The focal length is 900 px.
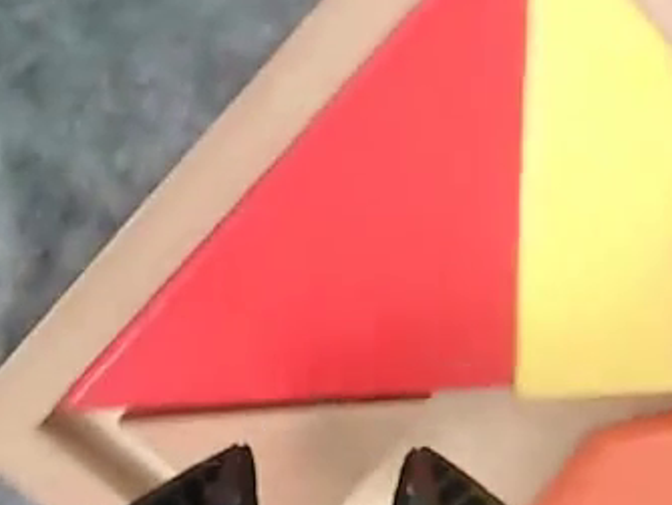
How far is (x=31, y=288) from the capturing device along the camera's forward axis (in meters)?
0.139

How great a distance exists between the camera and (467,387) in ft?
0.451

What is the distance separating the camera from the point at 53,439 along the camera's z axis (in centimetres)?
13.6

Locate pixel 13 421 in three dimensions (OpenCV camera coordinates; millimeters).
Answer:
(-48, 25, 134)

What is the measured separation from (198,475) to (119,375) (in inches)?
1.19

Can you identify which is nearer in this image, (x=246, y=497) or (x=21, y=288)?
(x=246, y=497)

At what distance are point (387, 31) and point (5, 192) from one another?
6.1 centimetres

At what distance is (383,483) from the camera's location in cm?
14.6

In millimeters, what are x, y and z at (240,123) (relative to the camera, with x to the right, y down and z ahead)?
(-13, -18, 130)

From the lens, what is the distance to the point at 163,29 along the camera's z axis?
0.438 feet

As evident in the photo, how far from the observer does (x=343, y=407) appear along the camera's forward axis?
137 millimetres

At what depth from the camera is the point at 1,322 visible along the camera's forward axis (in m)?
0.140

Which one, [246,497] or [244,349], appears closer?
[246,497]

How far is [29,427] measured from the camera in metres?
0.135

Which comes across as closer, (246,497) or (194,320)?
(246,497)

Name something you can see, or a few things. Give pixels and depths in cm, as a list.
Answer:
- wooden tray (31, 435): 13.5 cm

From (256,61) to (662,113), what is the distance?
0.058 m

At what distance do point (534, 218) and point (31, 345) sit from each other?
76 mm
